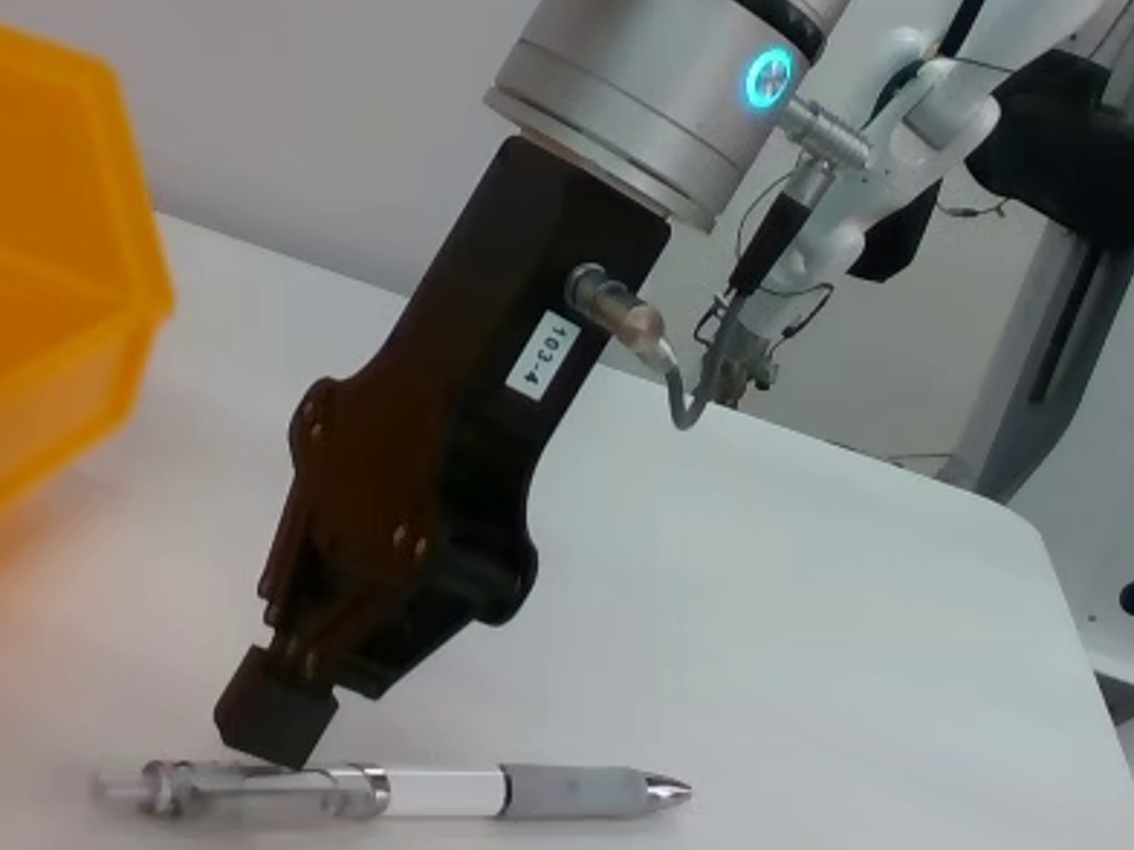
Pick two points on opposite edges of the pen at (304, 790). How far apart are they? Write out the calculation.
Actual size: about 14.8 cm
Opposite edges: (93, 789), (689, 794)
Size in the image = sqrt((689 - 93)^2 + (794 - 789)^2) = 596 px
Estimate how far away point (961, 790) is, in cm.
50.5
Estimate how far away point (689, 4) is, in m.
0.343
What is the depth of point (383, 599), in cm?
35.7
